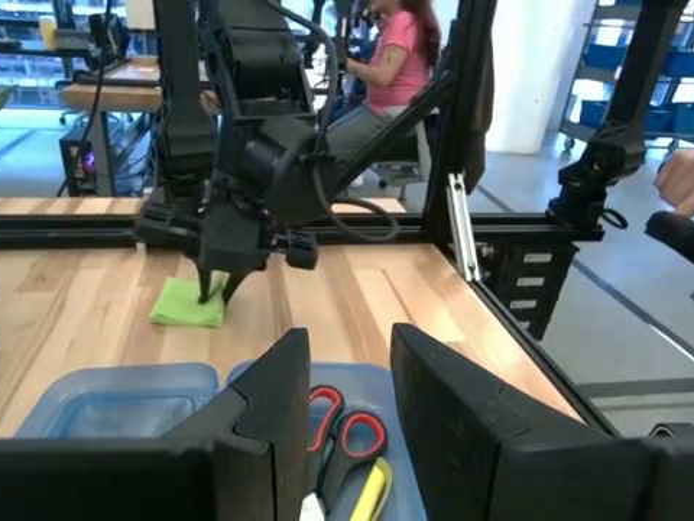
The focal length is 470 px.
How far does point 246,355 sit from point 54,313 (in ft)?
0.701

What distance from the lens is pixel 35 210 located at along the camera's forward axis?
0.637 metres

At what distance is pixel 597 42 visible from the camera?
4.132m

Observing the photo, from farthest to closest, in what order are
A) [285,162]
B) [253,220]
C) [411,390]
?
1. [253,220]
2. [285,162]
3. [411,390]

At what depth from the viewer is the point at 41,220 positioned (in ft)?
1.981

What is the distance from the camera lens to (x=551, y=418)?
0.216 ft

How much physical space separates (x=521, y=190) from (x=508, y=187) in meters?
0.092

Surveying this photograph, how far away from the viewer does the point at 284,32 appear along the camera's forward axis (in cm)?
39.5

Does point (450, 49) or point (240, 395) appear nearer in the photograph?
point (240, 395)

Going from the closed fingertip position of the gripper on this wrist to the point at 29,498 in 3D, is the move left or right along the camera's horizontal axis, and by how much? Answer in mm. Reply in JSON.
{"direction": "left", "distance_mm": 25}

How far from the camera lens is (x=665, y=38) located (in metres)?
0.646

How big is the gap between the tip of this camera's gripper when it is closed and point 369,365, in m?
0.309

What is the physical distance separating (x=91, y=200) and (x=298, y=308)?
415 millimetres

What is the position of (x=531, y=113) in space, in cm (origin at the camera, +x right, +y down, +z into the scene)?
(152.6, -122.4, 405.5)

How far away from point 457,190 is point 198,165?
13.66 inches

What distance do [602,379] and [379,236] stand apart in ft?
5.063

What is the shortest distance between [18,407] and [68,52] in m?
3.690

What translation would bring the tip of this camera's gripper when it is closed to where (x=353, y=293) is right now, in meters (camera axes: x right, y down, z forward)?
(0.006, 0.019, 0.452)

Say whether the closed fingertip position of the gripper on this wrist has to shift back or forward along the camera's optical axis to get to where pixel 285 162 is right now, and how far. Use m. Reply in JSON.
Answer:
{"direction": "forward", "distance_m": 0.240}

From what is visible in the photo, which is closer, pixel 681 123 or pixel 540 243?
pixel 540 243

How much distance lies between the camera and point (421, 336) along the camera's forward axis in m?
0.100

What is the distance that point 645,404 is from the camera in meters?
1.726

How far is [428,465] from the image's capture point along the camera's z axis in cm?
8.4

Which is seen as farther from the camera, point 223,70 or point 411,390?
point 223,70

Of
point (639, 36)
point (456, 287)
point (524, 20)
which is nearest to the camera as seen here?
point (456, 287)

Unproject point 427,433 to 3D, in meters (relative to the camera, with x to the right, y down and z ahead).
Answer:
(0.014, 0.031, 0.084)

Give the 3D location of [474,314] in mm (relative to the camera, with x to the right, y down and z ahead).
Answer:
(144, 62, 547)
